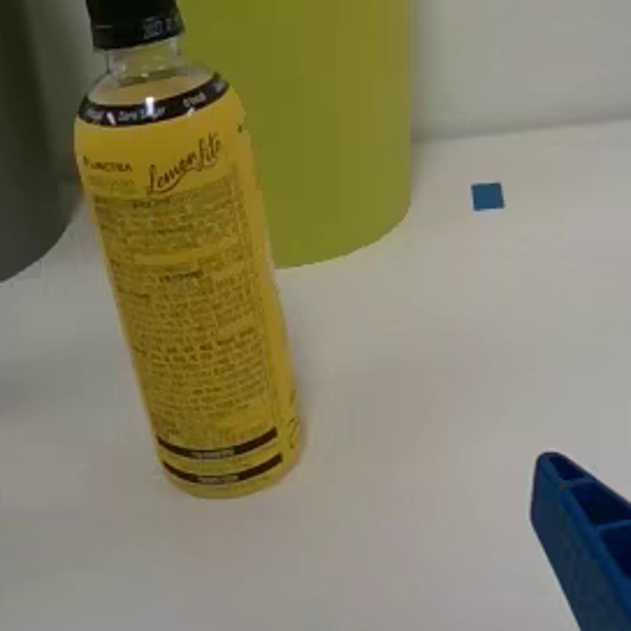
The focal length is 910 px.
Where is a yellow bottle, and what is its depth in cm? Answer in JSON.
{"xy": [168, 168], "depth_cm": 31.0}
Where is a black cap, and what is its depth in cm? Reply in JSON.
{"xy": [124, 8], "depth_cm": 30.2}
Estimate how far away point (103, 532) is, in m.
0.371
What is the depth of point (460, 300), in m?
0.481
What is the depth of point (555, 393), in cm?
40.3
